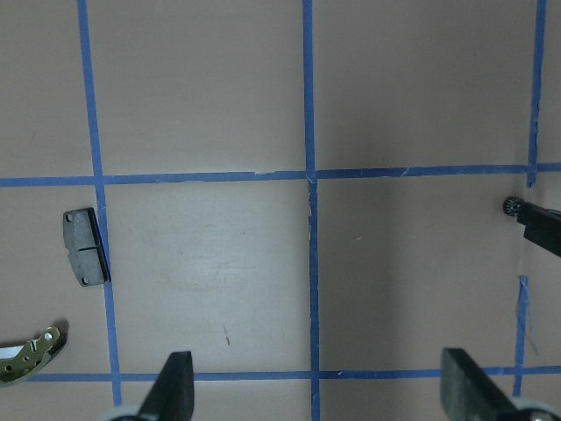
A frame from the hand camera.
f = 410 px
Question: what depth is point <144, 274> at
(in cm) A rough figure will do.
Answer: Close to 47 cm.

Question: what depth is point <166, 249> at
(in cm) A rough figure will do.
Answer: Close to 47 cm.

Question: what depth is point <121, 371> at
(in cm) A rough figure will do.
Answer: Close to 49 cm.

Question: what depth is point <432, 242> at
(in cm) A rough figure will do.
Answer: Close to 46 cm.

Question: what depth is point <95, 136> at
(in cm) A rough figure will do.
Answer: Close to 45 cm.

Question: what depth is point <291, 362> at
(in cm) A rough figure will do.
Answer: Close to 48 cm.

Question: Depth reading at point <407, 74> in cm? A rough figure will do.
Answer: 44 cm from the camera.

